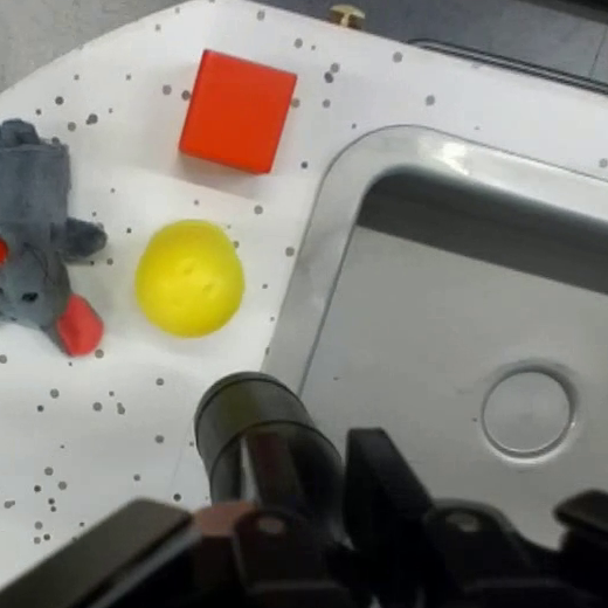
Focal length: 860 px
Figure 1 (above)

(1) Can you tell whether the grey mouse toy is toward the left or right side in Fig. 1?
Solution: left
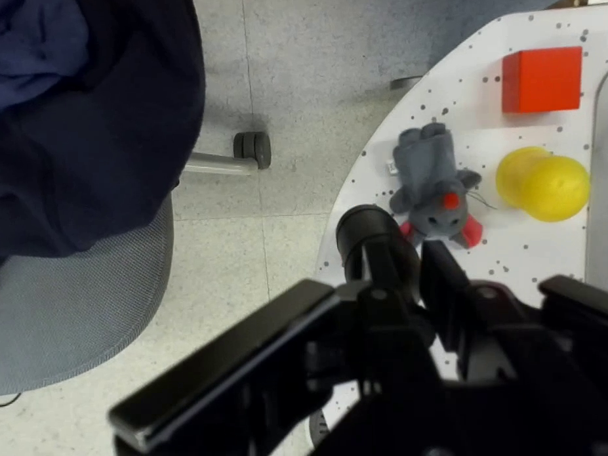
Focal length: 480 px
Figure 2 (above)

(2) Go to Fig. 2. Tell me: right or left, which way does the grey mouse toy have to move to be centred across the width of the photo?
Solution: left
